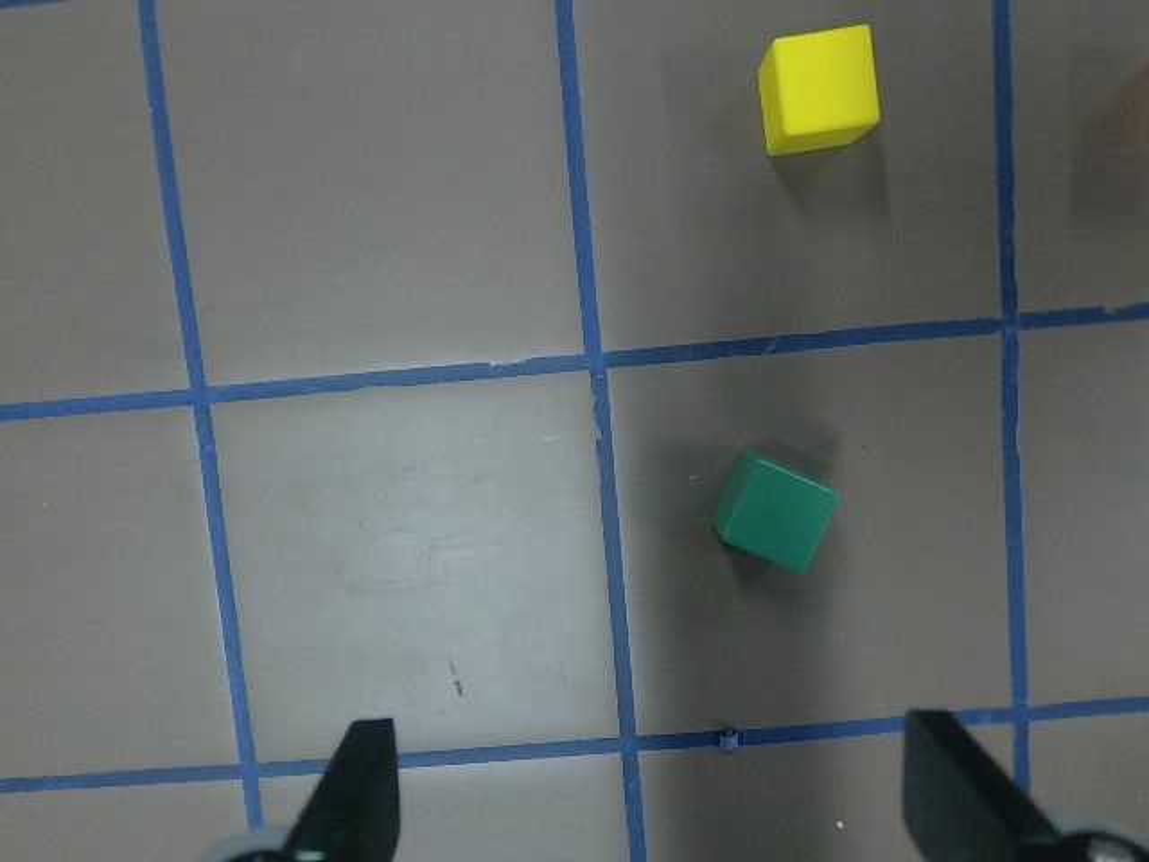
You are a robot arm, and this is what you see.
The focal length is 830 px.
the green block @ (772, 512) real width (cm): 5.7
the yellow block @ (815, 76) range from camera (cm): 42.4
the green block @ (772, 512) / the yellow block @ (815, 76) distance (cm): 22.6
